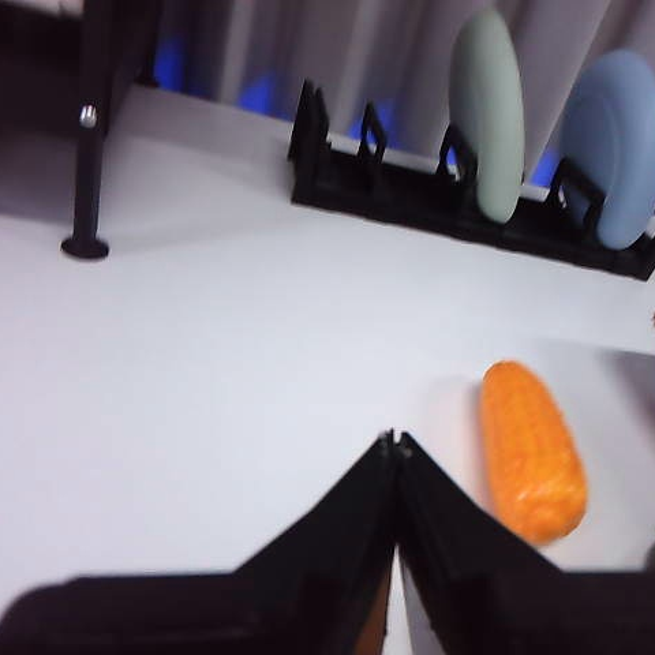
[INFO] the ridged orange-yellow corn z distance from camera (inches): 11.9
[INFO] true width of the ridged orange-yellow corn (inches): 1.9
